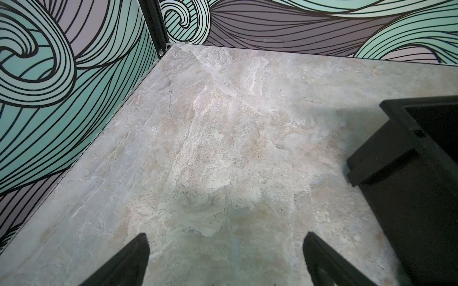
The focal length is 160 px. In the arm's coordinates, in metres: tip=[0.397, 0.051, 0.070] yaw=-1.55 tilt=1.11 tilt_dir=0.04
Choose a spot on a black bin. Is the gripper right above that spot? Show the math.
Black bin: pixel (404, 164)
Going straight down, the gripper lands at: (228, 253)
Offset right in the image ≈ 0.141 m
Offset up in the image ≈ 0.048 m
Image right, in the arm's axes = (cos(yaw), sin(yaw)) = (cos(-1.55), sin(-1.55)) = (0.021, -1.000)
Image up, in the arm's axes = (-sin(yaw), cos(yaw)) = (1.000, 0.021)
Move = offset right * image right + offset up * image up = 0.141 * (0.021, -1.000) + 0.048 * (1.000, 0.021) = (0.051, -0.140) m
New position = tip + move = (0.397, 0.051) + (0.051, -0.140) = (0.448, -0.089) m
Length of the move = sqrt(0.051^2 + (-0.140)^2) = 0.149 m
Lined up (within 0.02 m)? 0.149 >= 0.02, so no
